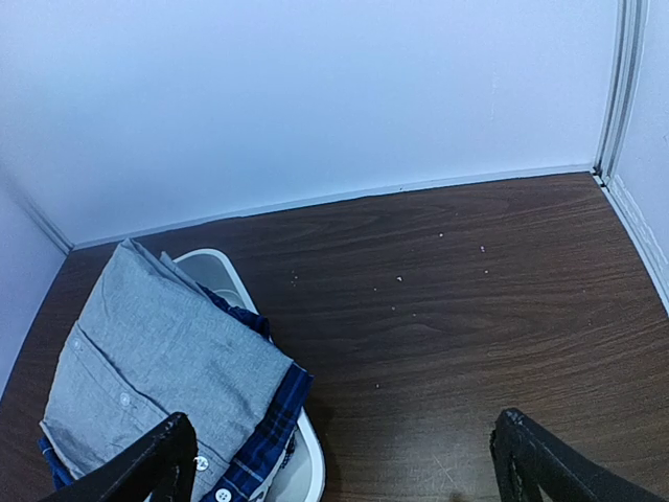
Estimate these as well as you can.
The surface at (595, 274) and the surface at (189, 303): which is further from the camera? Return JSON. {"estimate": "surface at (595, 274)"}
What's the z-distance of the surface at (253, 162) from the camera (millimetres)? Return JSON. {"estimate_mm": 547}
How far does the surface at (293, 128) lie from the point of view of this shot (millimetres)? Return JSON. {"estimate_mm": 498}
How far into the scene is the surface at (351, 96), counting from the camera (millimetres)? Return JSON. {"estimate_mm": 456}
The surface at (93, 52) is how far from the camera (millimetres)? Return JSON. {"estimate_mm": 393}
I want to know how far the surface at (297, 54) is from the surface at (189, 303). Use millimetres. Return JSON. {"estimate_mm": 336}
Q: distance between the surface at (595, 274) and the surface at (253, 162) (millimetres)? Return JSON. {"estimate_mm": 516}
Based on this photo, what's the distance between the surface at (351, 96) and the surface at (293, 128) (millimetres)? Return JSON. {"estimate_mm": 100}
